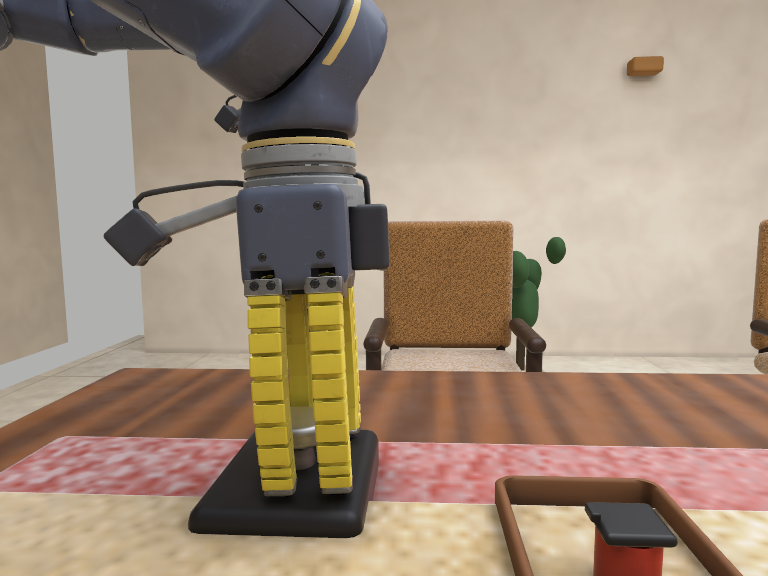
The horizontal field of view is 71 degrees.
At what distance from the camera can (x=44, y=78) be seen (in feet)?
13.990

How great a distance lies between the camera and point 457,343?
6.642 feet

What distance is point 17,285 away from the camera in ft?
13.050

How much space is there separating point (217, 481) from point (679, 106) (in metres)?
4.215

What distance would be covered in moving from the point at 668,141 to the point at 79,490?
4167mm

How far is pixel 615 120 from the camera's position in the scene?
12.244 feet

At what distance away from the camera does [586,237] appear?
151.11 inches

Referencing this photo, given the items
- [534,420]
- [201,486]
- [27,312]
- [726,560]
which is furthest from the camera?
[27,312]

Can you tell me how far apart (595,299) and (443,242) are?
7.609 feet

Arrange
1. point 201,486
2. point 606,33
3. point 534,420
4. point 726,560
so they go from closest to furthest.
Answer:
point 726,560, point 201,486, point 534,420, point 606,33

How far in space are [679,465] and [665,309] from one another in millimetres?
3929

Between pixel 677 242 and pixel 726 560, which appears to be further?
pixel 677 242

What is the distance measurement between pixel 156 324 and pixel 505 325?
9.976 ft

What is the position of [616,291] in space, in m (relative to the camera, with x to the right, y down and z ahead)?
(1.662, 0.025, 3.870)

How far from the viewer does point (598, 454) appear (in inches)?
15.42

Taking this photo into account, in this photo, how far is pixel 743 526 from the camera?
273 mm

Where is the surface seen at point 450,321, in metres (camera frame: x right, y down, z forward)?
(0.247, 0.125, 2.015)

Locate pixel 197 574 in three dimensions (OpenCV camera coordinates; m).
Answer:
(-0.082, 0.126, 0.239)

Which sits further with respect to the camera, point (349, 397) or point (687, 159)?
point (687, 159)

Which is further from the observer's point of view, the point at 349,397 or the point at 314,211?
the point at 349,397

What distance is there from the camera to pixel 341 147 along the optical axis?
0.285 meters

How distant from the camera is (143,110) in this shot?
3.931m

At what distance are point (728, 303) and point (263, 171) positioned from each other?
14.256 feet
